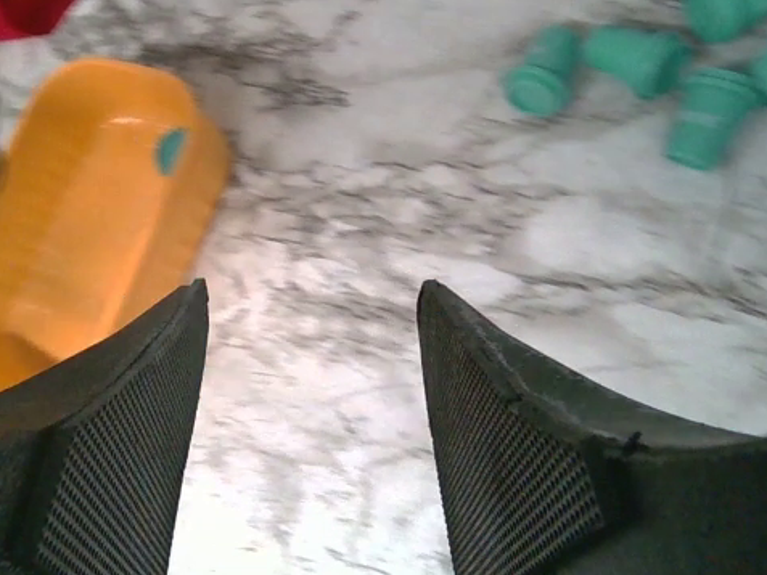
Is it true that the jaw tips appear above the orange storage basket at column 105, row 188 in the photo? no
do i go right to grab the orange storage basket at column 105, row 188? no
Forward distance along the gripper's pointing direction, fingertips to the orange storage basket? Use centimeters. 25.1 centimeters
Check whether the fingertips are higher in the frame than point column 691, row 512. yes
